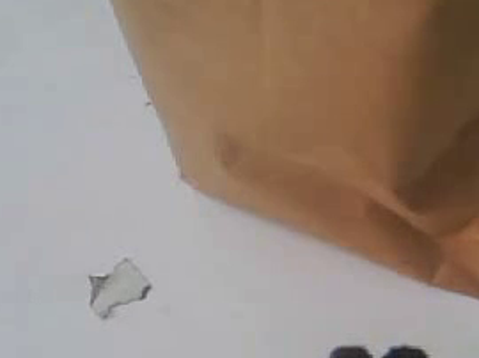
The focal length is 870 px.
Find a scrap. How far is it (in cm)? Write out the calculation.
Location: (117, 291)
Edges: (89, 302), (142, 273)
Apparent size = √((142 − 89)² + (302 − 273)²) = 60 px
Actual size ≈ 1.8 cm
Distance from the camera = focal length × actual size ÷ apparent size = 870 × 1.8 ÷ 60 = 26.1 cm
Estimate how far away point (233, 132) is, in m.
0.268
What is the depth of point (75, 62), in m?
0.377
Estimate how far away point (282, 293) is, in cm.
26.7
